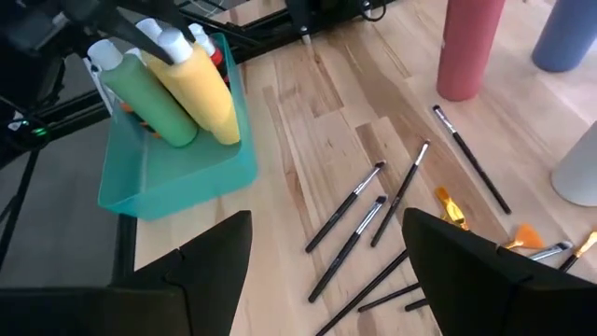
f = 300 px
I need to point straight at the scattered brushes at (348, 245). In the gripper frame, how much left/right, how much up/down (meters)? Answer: 0.03 m right / 0.13 m down
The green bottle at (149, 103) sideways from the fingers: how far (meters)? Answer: 0.21 m left
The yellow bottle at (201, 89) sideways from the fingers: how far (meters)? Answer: 0.13 m left
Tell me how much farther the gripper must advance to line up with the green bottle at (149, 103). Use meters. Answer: 0.29 m
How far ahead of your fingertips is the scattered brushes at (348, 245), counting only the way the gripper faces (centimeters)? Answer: 17 cm
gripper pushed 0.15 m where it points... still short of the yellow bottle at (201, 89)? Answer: yes
